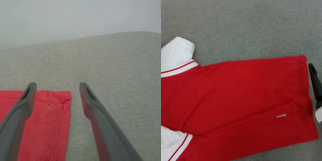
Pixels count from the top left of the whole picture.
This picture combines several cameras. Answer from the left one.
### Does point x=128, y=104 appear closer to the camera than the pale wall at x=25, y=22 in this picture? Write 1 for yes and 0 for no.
1

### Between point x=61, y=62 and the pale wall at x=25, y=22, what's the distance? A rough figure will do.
approximately 33 centimetres

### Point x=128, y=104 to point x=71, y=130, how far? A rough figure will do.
approximately 9 centimetres

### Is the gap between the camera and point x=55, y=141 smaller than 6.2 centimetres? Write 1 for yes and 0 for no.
0

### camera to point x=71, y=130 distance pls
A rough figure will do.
approximately 15 centimetres

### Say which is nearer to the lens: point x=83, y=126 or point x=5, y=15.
point x=83, y=126

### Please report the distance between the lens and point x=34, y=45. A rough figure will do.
approximately 34 centimetres

